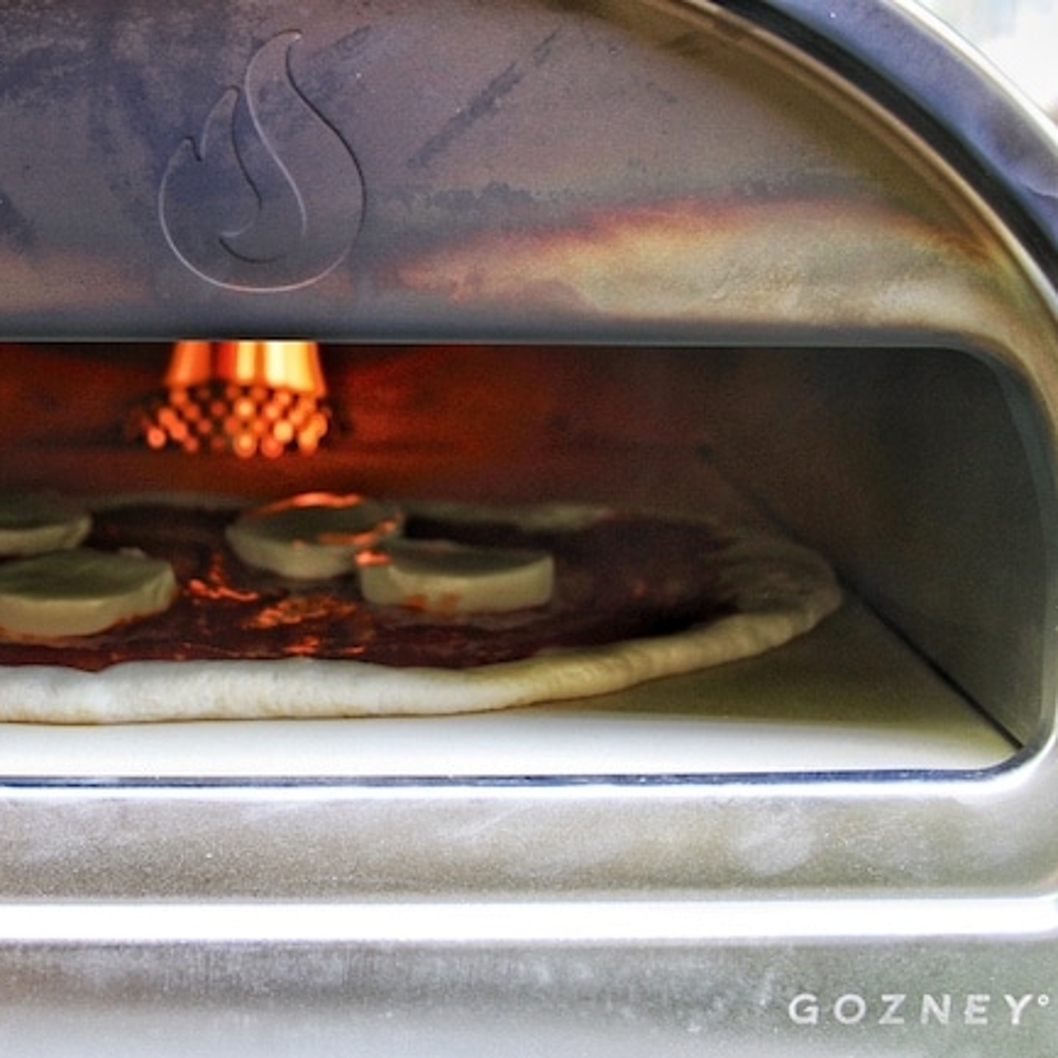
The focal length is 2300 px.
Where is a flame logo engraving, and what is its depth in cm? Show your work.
Position in the image: (262, 186)
Edge pixels: (250, 289), (284, 32)
Apparent size = sqrt((284 - 250)**2 + (289 - 32)**2) = 259 px
Actual size ~ 5.6 cm
Depth = focal length * actual size / apparent size = 2300 * 5.6 / 259 = 49.7 cm
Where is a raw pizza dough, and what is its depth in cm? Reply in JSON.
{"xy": [277, 682], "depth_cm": 55.3}
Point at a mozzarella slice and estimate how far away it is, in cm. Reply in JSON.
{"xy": [72, 592], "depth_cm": 61.6}
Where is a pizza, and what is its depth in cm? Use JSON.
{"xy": [257, 602], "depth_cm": 64.2}
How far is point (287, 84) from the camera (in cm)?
49.6
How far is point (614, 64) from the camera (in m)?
0.494
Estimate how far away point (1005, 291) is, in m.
0.496
